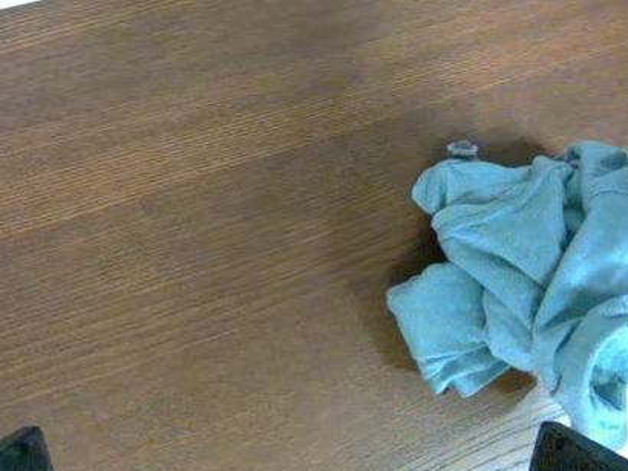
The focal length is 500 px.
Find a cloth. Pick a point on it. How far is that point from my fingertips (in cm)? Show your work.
Where the fingertips would meet: at (290, 451), depth: about 9.5 cm
Cloth: at (555, 297), depth: about 26.8 cm
Forward = object depth - fingertip depth = 26.8 - 9.5 = 17.3 cm
Right of the fingertips: about 14.1 cm
Down from the fingertips: about -2.2 cm
Straight-line distance = sqrt(forward^2 + right^2 + down^2) = sqrt(17.3^2 + 14.1^2 + (-2.2)^2) = 22.4 cm
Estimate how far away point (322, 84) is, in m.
0.359
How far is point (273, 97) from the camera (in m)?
0.351
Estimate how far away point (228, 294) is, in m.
0.331
